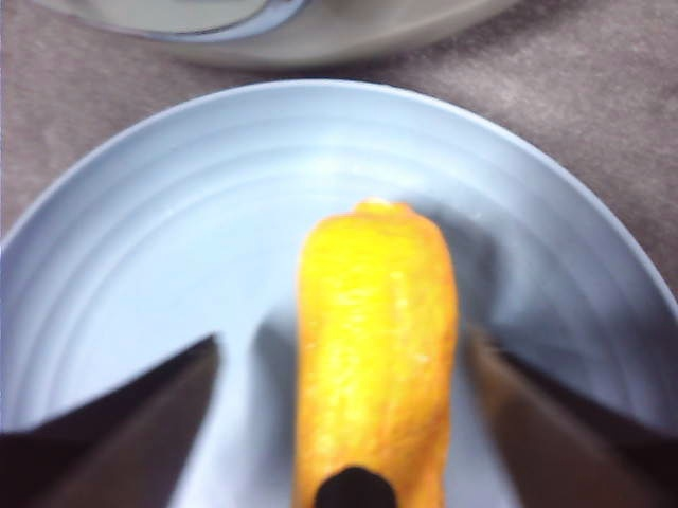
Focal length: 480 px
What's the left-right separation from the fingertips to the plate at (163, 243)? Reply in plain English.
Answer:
Should be 5.8 centimetres to the left.
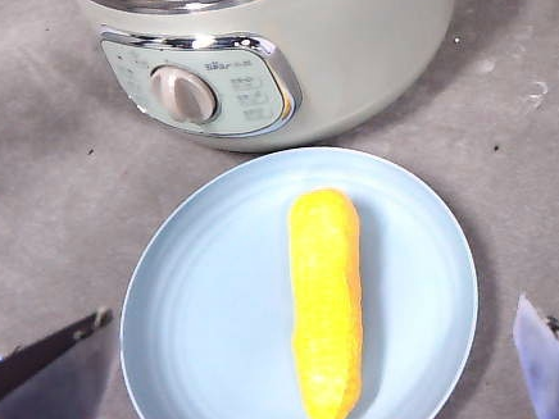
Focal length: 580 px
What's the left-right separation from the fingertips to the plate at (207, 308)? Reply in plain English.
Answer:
Should be 6.8 centimetres to the left.
